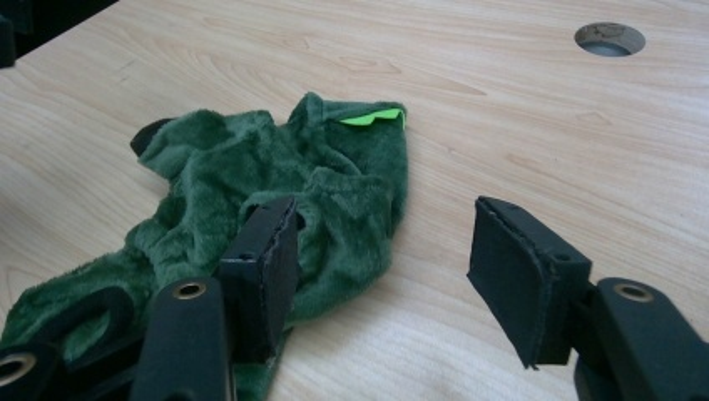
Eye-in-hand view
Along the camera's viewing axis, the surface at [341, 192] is 19.4cm out.
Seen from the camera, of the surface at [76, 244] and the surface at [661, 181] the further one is the surface at [76, 244].
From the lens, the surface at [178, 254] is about 19.2cm away.
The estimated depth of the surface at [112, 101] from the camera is 33.7cm.
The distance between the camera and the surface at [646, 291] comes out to 6.5cm.
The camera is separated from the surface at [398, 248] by 20.7cm.
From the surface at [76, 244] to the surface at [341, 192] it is 18.9cm.
